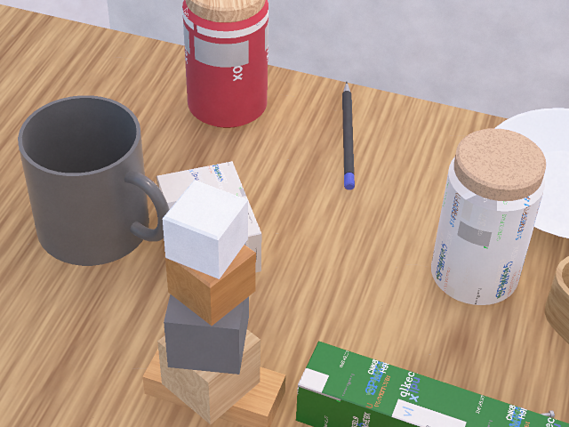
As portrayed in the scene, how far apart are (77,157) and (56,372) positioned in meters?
0.191

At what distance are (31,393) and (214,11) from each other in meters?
0.334

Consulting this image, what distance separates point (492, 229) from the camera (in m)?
0.749

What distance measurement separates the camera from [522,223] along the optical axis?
0.751 m

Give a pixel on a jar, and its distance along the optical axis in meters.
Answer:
(488, 215), 0.741 meters

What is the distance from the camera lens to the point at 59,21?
1.058m

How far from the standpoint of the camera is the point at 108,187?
0.783 metres

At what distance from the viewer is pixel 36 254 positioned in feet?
2.762

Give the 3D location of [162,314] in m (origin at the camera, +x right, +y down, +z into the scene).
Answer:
(-0.092, 0.076, 0.803)

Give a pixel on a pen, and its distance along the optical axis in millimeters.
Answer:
[348,139], 933 millimeters

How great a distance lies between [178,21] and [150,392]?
0.771 metres

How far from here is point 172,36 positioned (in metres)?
1.439

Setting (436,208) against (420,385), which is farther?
(436,208)

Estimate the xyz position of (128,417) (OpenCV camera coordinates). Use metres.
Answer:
(-0.108, 0.142, 0.739)

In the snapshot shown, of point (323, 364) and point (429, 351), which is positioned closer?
point (323, 364)

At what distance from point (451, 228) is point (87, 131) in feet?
0.981

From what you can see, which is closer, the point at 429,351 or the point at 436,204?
the point at 429,351

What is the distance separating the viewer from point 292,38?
137.5 cm

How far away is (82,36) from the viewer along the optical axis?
3.418ft
